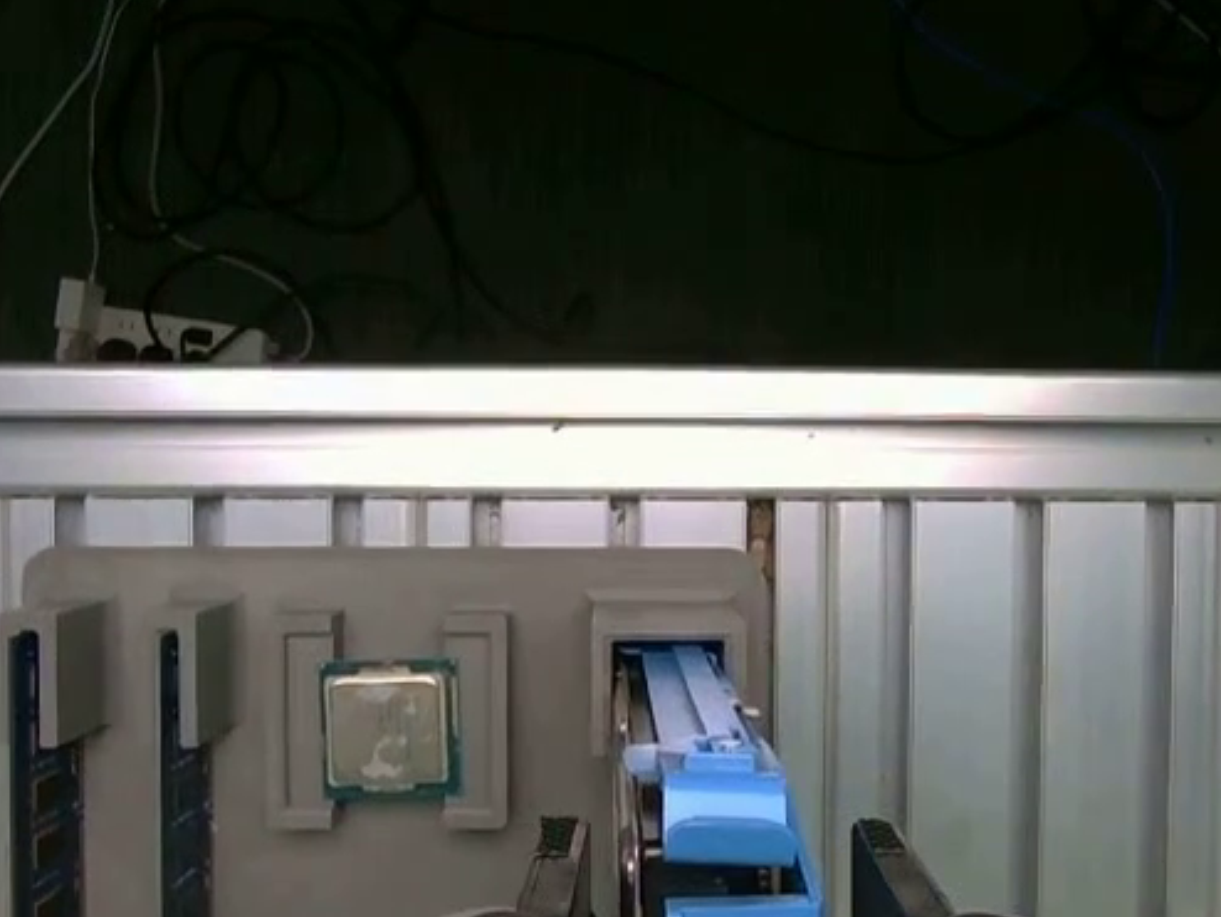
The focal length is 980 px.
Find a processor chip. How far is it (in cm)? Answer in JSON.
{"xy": [389, 727], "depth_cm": 26.2}
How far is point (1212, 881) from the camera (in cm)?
29.2
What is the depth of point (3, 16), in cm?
109.6
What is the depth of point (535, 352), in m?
1.107
